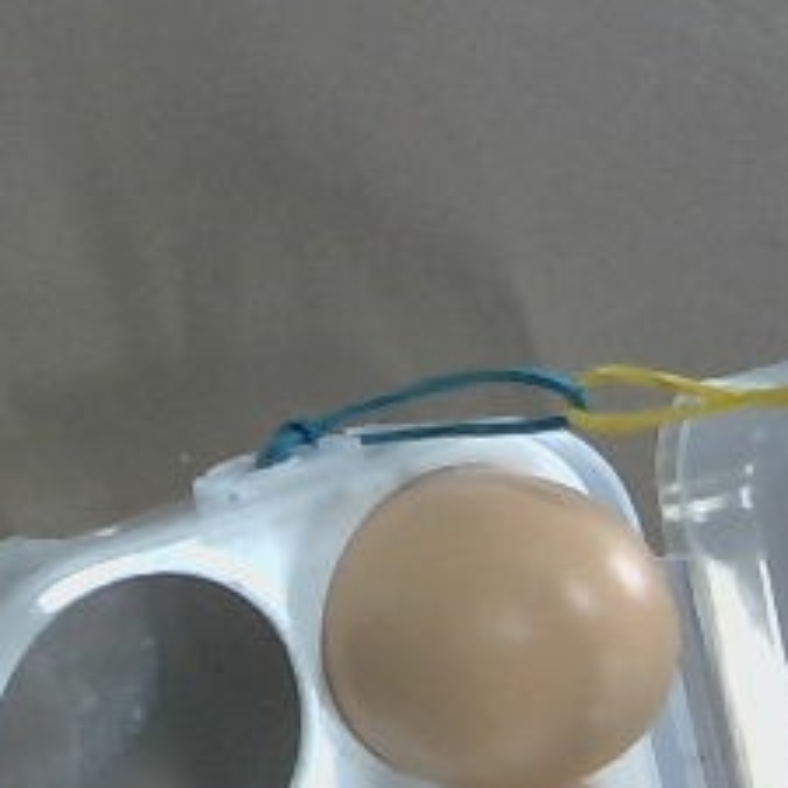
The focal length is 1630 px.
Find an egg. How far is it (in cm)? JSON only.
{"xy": [499, 614], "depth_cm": 20.3}
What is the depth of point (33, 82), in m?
0.23
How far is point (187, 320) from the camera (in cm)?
24.3
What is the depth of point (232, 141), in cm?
24.7
